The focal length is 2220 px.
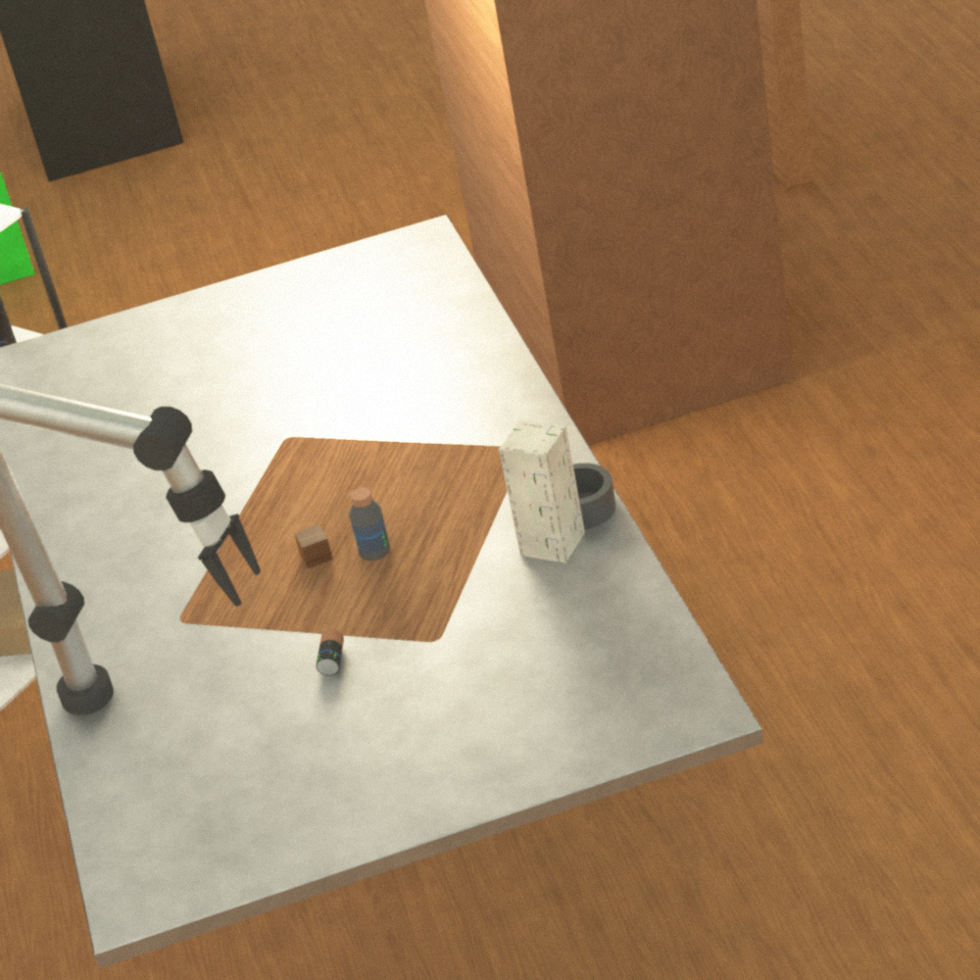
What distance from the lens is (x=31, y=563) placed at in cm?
297.7

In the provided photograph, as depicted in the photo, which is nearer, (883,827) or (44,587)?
(44,587)

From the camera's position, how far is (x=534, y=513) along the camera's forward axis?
3.18 meters

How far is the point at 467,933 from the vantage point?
3575 mm

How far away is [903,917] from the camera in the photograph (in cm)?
345.5

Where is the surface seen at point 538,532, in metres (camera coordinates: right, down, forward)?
(0.070, 0.061, 3.201)

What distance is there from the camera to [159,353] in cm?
385.4

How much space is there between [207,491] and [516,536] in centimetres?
55.5

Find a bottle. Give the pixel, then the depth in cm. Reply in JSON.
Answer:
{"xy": [368, 525], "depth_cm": 325.5}

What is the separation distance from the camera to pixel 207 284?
533.7 cm

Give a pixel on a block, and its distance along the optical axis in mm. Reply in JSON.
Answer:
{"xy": [314, 546], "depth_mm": 3287}

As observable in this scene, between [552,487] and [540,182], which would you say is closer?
[552,487]

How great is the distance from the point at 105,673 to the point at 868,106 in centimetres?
304.3

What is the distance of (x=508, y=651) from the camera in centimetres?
308.5

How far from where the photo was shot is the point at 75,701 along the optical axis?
310.4cm

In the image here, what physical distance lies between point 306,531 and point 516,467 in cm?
36.8

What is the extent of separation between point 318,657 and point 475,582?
0.878 ft

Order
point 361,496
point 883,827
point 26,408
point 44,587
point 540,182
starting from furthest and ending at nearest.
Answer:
point 540,182 > point 883,827 > point 361,496 > point 44,587 > point 26,408

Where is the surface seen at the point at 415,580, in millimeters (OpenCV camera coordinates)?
(-109, 132, 3241)
